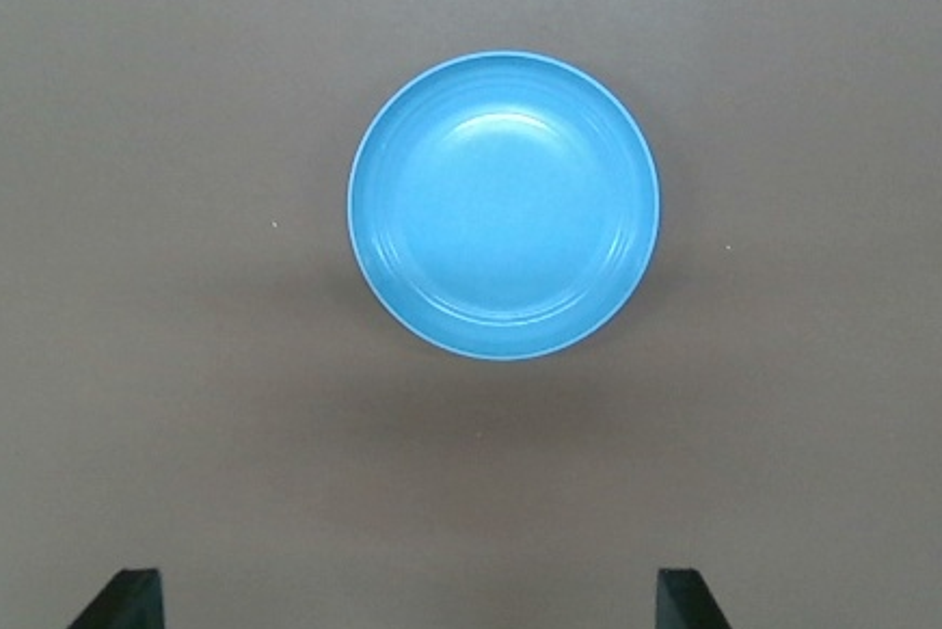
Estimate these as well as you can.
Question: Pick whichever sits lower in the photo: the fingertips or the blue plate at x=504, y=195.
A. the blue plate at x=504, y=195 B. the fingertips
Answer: B. the fingertips

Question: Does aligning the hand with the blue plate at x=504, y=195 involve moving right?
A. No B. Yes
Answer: B. Yes

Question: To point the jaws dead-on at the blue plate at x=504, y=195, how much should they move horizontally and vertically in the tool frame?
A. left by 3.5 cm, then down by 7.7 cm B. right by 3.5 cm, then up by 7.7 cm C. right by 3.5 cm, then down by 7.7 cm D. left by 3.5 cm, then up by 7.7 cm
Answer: B. right by 3.5 cm, then up by 7.7 cm

